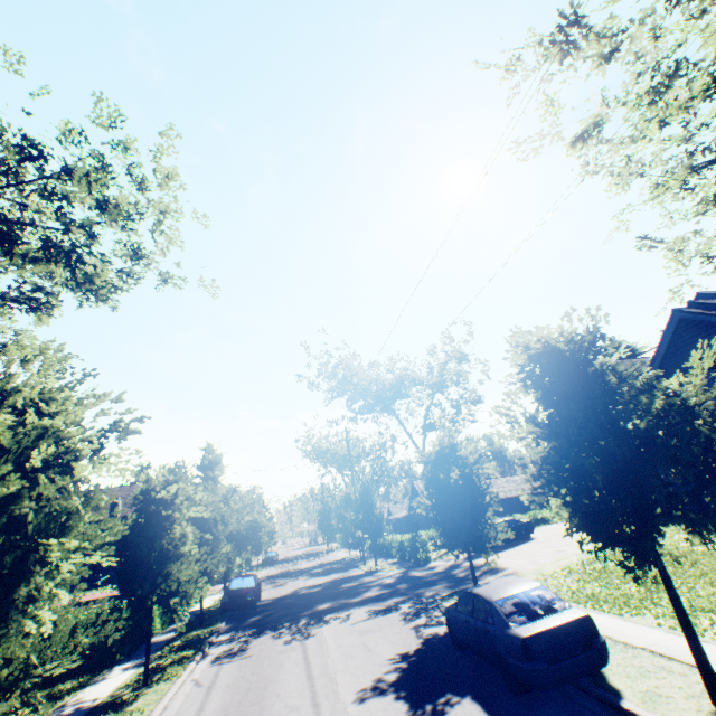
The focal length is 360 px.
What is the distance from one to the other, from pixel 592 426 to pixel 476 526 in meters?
7.42

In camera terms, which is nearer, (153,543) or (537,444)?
(537,444)

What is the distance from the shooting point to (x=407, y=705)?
7383mm

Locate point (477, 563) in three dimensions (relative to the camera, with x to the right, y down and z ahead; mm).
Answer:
(7187, 12383, 21594)

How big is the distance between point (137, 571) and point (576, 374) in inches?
530

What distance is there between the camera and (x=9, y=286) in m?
8.83

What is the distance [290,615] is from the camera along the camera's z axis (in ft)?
55.9

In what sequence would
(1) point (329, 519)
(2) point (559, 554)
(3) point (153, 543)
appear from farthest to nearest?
(1) point (329, 519) > (2) point (559, 554) > (3) point (153, 543)

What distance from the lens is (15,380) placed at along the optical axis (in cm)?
621

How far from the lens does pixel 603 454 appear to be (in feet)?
22.1

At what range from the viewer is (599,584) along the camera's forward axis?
13.2 metres

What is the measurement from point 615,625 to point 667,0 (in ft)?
42.3

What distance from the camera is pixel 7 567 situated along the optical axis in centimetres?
464

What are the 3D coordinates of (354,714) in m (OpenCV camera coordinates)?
(-0.08, 7.35, 7.39)

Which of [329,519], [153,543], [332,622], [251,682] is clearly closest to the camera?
[251,682]

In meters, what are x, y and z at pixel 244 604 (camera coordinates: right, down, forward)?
(-6.14, 13.34, 19.36)

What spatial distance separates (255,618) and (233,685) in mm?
8947

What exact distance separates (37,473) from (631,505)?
1001cm

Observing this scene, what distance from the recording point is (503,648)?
729 cm

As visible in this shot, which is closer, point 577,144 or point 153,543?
point 577,144

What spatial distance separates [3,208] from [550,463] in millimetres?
15341

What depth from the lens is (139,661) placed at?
13.4 meters

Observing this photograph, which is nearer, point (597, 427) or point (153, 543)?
point (597, 427)
